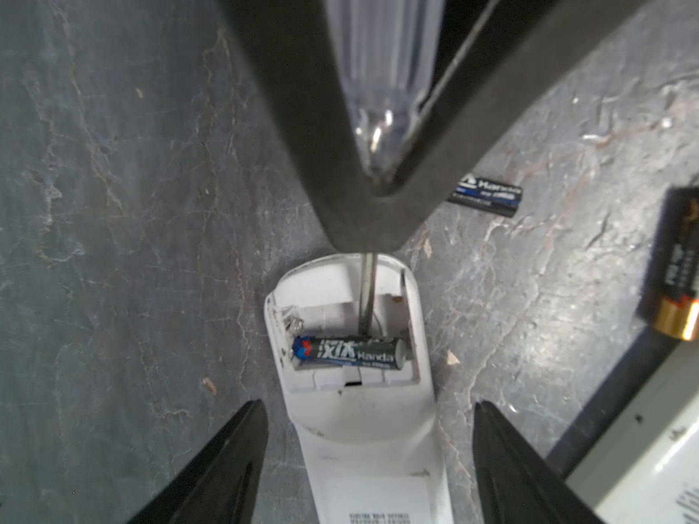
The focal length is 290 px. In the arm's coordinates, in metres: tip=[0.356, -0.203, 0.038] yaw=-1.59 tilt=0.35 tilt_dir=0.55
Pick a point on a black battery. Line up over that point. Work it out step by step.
Black battery: at (481, 193)
Spot straight below the gripper: (369, 400)
Offset right in the image ≈ 0.035 m
Offset up in the image ≈ 0.068 m
Image right, in the arm's axes = (cos(yaw), sin(yaw)) = (cos(-1.59), sin(-1.59)) = (-0.019, -1.000)
Image up, in the arm's axes = (-sin(yaw), cos(yaw)) = (1.000, -0.019)
Move = offset right × image right + offset up × image up = 0.035 × (-0.019, -1.000) + 0.068 × (1.000, -0.019) = (0.067, -0.036) m
Target = tip + move = (0.356, -0.203) + (0.067, -0.036) = (0.423, -0.239) m
Length of the move = √(0.067² + (-0.036)²) = 0.076 m
Already lined up (within 0.02 m)? 0.076 ≥ 0.02, so no
